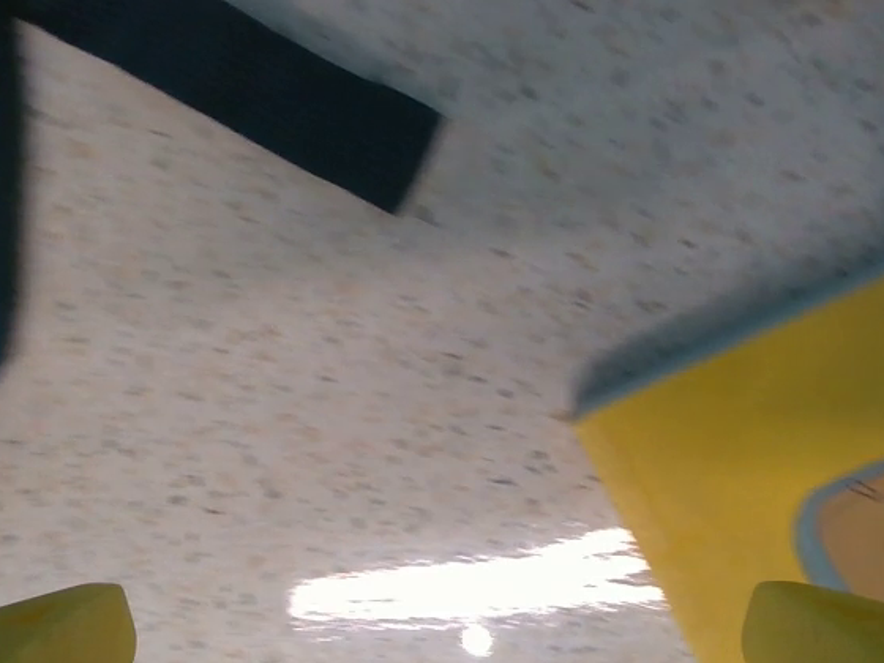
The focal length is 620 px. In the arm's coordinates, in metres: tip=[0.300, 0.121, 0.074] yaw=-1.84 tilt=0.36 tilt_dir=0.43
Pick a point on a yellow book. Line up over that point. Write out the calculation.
Yellow book: at (772, 456)
Going straight down, the gripper lands at: (496, 476)
Offset right in the image ~ 0.060 m
Offset up in the image ~ 0.011 m
Image right, in the arm's axes = (cos(yaw), sin(yaw)) = (cos(-1.84), sin(-1.84)) = (-0.266, -0.964)
Image up, in the arm's axes = (-sin(yaw), cos(yaw)) = (0.964, -0.266)
Move = offset right * image right + offset up * image up = 0.060 * (-0.266, -0.964) + 0.011 * (0.964, -0.266) = (-0.005, -0.061) m
Target = tip + move = (0.300, 0.121) + (-0.005, -0.061) = (0.295, 0.060) m
Length of the move = sqrt((-0.005)**2 + (-0.061)**2) = 0.061 m
Already lined up (within 0.02 m)? 0.061 >= 0.02, so no
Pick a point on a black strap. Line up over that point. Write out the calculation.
Black strap: at (235, 93)
Going straight down, the gripper lands at: (496, 476)
Offset right in the image ~ -0.062 m
Offset up in the image ~ 0.094 m
Image right, in the arm's axes = (cos(yaw), sin(yaw)) = (cos(-1.84), sin(-1.84)) = (-0.266, -0.964)
Image up, in the arm's axes = (-sin(yaw), cos(yaw)) = (0.964, -0.266)
Move = offset right * image right + offset up * image up = -0.062 * (-0.266, -0.964) + 0.094 * (0.964, -0.266) = (0.107, 0.035) m
Target = tip + move = (0.300, 0.121) + (0.107, 0.035) = (0.407, 0.156) m
Length of the move = sqrt(0.107**2 + 0.035**2) = 0.113 m
Already lined up (within 0.02 m)? 0.113 >= 0.02, so no
